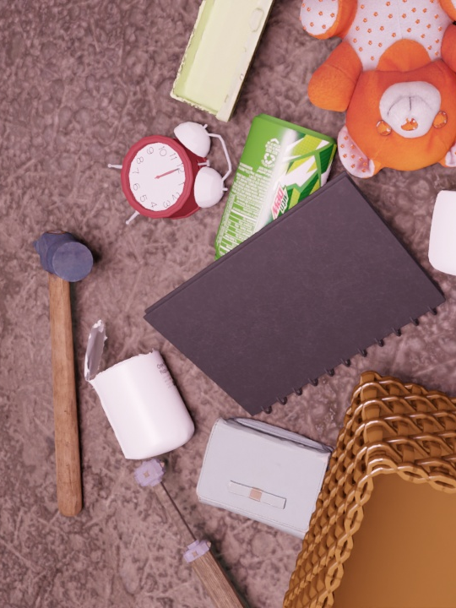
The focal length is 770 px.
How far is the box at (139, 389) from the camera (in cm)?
80.5
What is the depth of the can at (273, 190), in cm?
73.1
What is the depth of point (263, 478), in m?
0.756
